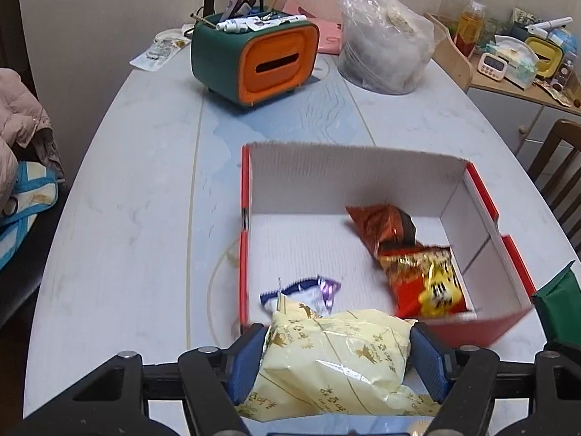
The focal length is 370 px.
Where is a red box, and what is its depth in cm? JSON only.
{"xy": [495, 238], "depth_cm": 38.6}
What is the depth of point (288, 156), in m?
0.40
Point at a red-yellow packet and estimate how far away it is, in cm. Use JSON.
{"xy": [426, 279], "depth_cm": 36.9}
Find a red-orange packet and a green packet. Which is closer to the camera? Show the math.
Red-orange packet: pixel (382, 225), depth ≈ 41.4 cm
Green packet: pixel (562, 303), depth ≈ 19.6 cm
Compare the depths: 19.6 < 41.4
Answer: green packet
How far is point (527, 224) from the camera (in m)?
0.56
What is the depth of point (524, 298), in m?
0.33
